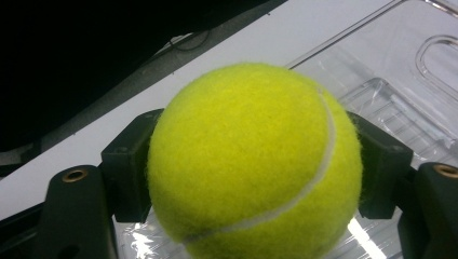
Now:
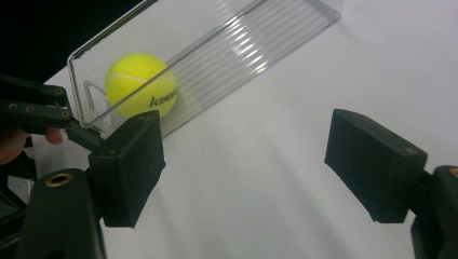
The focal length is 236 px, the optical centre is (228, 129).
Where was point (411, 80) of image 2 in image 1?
out of view
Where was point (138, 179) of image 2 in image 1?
on the gripper
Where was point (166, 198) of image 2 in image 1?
out of view
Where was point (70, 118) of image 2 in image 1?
moved
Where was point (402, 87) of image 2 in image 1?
out of view
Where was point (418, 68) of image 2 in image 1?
out of view
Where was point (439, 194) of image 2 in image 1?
on the gripper
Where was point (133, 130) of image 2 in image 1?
on the gripper
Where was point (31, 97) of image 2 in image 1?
moved
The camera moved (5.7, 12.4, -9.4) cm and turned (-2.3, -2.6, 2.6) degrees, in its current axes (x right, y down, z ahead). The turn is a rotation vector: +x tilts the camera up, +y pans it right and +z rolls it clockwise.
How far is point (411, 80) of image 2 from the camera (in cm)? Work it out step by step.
Same point in image 1: out of view, so can't triangulate
Depth ≈ 19.3 cm
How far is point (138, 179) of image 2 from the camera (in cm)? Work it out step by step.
Same point in image 1: it moves with the camera, so can't triangulate
Depth ≈ 7.8 cm
